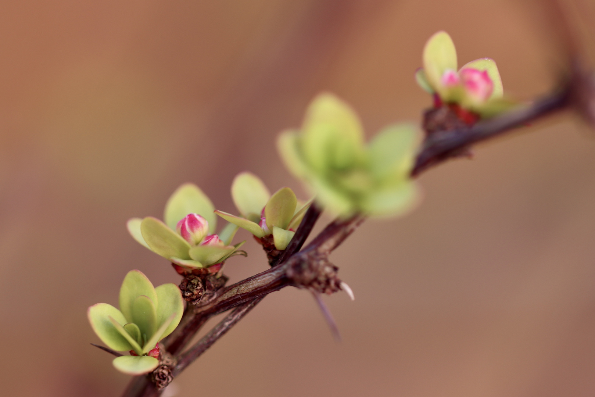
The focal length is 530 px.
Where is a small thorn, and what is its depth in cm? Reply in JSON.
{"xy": [327, 316], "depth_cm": 6.4}
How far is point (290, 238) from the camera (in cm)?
6.5
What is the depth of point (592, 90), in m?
0.047
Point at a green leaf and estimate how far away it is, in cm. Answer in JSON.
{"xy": [331, 134], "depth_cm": 5.0}
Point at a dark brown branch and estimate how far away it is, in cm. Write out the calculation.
Pixel: (281, 270)
Edges: (197, 314), (365, 218)
Size in pixels = sqrt((365 - 197)^2 + (314 - 218)^2) = 193 px
True size ≈ 2.3 cm
Depth = focal length * true size / size in pixels = 530 * 2.3 / 193 = 6.3 cm
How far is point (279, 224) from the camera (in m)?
0.067
